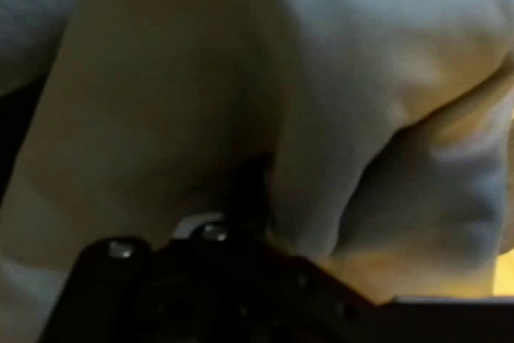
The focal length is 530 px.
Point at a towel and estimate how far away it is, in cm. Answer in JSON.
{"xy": [303, 45], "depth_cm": 11.3}
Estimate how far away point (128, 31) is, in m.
0.123
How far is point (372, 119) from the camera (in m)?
0.119
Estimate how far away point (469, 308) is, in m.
0.095
